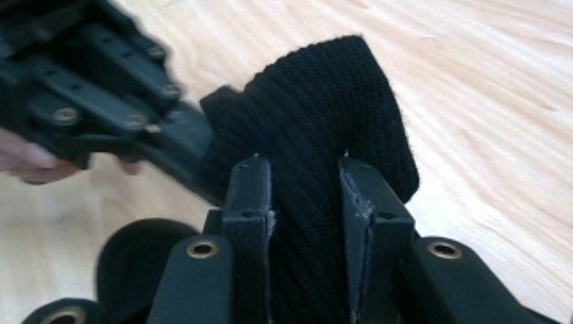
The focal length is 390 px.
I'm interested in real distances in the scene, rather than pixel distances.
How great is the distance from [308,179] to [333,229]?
0.039 ft

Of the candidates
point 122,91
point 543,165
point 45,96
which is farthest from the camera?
point 543,165

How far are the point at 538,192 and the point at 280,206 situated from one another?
213 millimetres

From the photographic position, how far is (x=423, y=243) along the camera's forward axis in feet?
0.230

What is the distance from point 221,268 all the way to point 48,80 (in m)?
0.112

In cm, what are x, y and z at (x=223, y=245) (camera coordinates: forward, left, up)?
(6.3, 1.0, -1.4)

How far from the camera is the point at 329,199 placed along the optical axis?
0.085 m

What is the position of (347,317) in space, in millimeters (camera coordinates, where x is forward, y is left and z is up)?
(81, -13, -33)

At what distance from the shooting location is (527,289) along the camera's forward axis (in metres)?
0.201

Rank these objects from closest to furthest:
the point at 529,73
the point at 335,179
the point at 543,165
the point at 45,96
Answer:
the point at 335,179, the point at 45,96, the point at 543,165, the point at 529,73

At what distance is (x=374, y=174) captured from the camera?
0.283 feet

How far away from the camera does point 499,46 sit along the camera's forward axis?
315 mm

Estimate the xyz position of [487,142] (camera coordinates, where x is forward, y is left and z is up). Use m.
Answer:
(0.259, -0.131, 0.012)

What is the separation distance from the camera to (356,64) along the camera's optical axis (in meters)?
0.096

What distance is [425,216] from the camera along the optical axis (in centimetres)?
23.1

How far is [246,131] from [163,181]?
0.627 feet

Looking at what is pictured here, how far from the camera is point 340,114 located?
0.296 ft

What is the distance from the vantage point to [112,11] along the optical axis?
0.160m

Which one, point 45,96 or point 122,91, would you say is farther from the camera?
point 122,91

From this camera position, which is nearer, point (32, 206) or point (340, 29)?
point (32, 206)

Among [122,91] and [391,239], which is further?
[122,91]

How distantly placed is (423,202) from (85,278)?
21.0 cm

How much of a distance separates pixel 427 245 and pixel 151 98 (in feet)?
0.390
